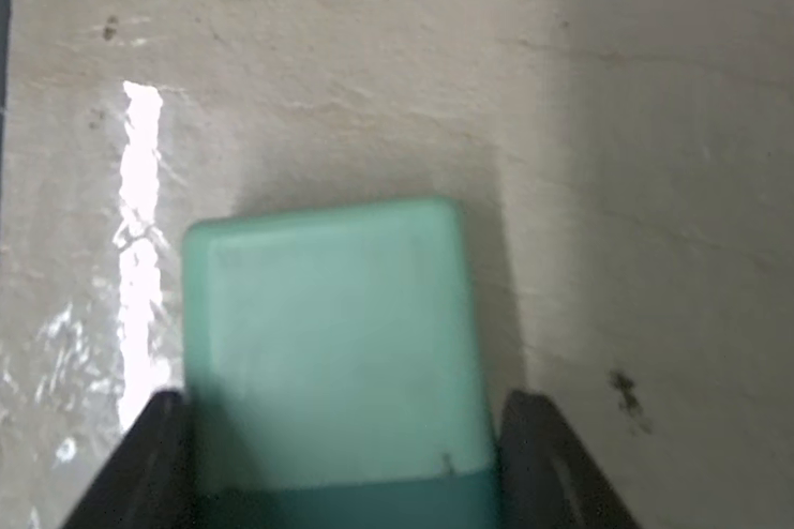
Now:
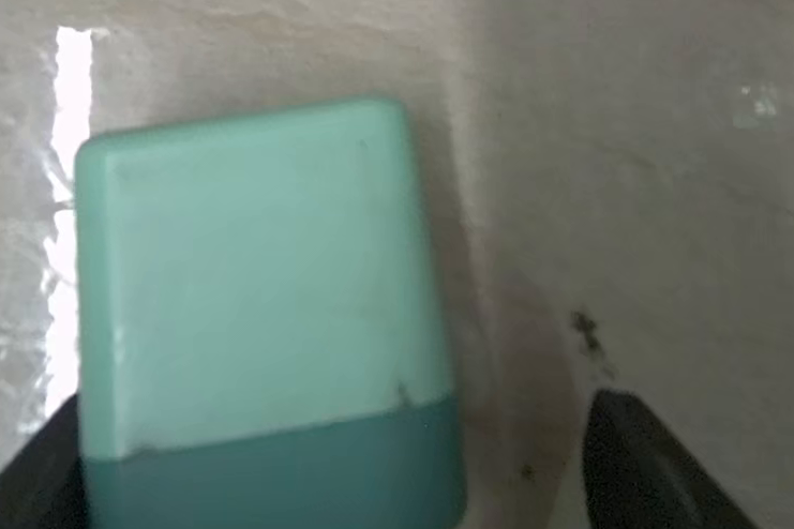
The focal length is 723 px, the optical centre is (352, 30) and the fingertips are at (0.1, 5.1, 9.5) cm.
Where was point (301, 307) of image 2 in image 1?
[365, 378]
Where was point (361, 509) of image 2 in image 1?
out of view
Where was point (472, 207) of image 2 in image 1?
[520, 276]
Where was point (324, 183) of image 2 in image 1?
[385, 273]
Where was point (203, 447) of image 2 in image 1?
[278, 492]
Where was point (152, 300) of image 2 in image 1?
[242, 367]
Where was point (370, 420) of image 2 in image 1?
[419, 482]
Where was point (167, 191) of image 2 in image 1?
[257, 274]
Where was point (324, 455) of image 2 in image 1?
[379, 509]
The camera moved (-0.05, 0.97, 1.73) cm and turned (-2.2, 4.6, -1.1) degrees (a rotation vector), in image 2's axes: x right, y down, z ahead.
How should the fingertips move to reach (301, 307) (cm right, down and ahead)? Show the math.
Same point in image 1: (365, 378)
Lens distortion: small, but non-square pixels can throw off triangulation
Depth ≈ 7.8 cm
Right of the camera ≈ -0.6 cm
Down from the camera ≈ 2.8 cm
Offset = (right, down, depth) − fingertips = (-0.6, 2.8, 7.8) − (0.1, 5.1, 9.5) = (-0.7, -2.3, -1.7) cm
Is that point where the fingertips would close? no
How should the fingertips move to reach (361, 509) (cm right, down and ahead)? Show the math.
Same point in image 1: out of view, so can't triangulate
Depth ≈ 7.6 cm
Right of the camera ≈ 0.1 cm
Down from the camera ≈ 4.7 cm
Offset = (right, down, depth) − fingertips = (0.1, 4.7, 7.6) − (0.1, 5.1, 9.5) = (0.0, -0.4, -1.9) cm
Is that point where the fingertips would close? maybe
